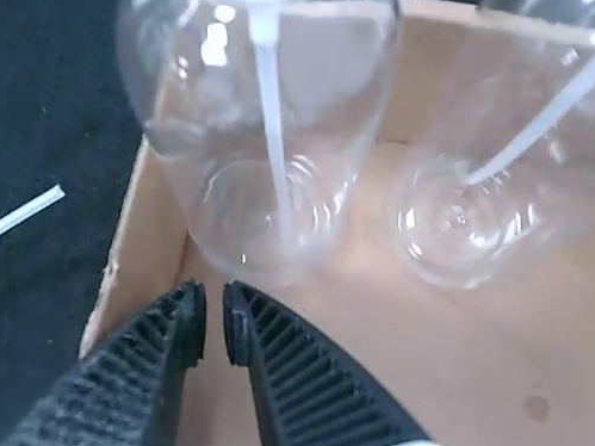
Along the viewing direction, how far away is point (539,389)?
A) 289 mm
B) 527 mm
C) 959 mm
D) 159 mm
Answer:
D)
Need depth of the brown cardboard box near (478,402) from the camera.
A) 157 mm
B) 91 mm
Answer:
A)
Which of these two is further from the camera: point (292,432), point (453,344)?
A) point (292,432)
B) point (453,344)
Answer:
B)
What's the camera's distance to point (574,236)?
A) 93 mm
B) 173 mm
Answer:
B)
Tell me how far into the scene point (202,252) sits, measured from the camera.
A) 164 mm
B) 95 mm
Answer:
A)
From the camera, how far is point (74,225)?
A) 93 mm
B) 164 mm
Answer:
B)
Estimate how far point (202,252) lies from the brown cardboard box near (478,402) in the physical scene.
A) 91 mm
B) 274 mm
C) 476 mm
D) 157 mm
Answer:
A)
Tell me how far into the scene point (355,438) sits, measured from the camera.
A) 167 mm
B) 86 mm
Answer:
B)
